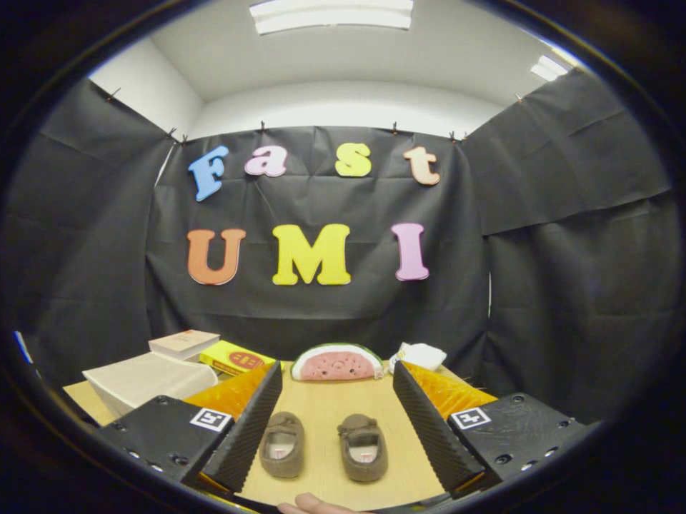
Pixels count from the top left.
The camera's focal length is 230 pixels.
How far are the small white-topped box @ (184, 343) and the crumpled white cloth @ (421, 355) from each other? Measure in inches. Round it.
33
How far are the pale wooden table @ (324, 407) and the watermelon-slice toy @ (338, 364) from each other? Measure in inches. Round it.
7
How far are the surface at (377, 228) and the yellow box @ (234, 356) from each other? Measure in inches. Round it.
35
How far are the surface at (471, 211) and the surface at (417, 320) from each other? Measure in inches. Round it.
28
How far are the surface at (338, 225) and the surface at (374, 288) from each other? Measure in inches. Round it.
15
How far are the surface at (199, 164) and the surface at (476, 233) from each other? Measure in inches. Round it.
67
